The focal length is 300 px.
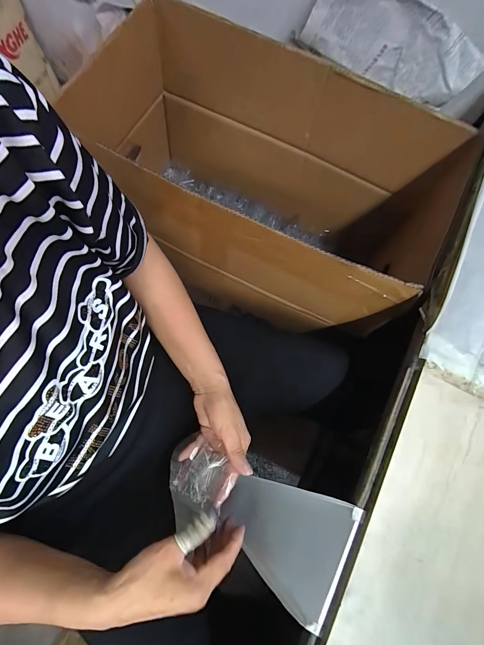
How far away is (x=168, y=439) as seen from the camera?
447mm

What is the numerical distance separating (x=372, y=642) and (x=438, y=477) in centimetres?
16.2

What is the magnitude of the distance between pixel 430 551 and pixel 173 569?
0.807ft

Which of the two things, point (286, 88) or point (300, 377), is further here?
point (286, 88)

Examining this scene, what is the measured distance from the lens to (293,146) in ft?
2.340

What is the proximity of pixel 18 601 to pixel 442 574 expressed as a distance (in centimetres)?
40.1

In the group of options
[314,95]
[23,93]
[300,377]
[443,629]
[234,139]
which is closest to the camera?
[23,93]

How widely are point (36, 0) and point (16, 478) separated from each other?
101.5 cm

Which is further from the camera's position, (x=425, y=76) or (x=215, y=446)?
(x=425, y=76)

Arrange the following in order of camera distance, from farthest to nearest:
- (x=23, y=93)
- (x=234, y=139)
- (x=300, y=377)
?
(x=234, y=139)
(x=300, y=377)
(x=23, y=93)

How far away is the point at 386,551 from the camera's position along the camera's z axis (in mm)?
277

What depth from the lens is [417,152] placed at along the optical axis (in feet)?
2.077

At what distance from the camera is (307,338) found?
20.08 inches

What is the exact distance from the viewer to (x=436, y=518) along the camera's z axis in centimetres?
29.4

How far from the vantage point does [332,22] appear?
22.12 inches

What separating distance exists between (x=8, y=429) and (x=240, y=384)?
31.4 centimetres

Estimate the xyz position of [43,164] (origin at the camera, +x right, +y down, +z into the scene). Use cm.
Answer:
(-13.1, -10.0, 19.8)

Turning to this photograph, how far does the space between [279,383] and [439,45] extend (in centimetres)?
62.7

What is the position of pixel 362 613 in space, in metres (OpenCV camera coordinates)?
(0.108, 0.267, 0.255)

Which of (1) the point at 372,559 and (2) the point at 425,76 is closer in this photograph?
(1) the point at 372,559

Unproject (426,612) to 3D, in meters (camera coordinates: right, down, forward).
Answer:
(0.167, 0.268, 0.262)

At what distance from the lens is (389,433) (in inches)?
13.14

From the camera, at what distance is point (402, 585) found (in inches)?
10.53
